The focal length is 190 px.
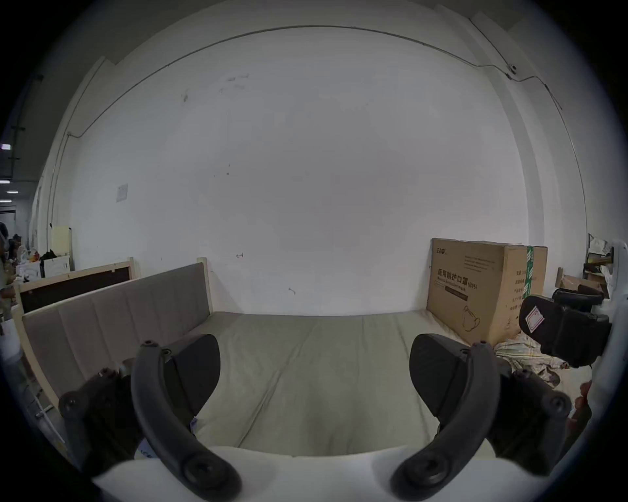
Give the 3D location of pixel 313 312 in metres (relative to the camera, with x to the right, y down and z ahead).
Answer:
(-0.003, 0.376, 1.119)

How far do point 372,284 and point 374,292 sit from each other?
5.1cm

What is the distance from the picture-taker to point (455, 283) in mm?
920

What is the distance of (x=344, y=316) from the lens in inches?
44.18

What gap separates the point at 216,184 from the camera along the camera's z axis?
102.6cm

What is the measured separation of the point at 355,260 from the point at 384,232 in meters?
0.245

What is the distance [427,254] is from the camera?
108.1cm

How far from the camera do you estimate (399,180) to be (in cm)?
102.2

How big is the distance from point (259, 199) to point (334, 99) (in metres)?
0.845

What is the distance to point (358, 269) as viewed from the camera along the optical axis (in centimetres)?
109.2

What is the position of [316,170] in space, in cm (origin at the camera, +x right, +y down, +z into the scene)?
(1.3, -47.9, 102.5)

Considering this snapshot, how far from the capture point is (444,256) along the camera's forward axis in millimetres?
1021

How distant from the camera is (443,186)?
101.1 cm

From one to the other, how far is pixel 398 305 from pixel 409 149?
1035 millimetres

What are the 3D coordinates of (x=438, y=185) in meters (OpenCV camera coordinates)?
(0.831, -0.442, 1.013)

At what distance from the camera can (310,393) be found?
505mm

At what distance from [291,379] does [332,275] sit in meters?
0.644

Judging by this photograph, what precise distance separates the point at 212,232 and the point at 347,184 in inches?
34.84
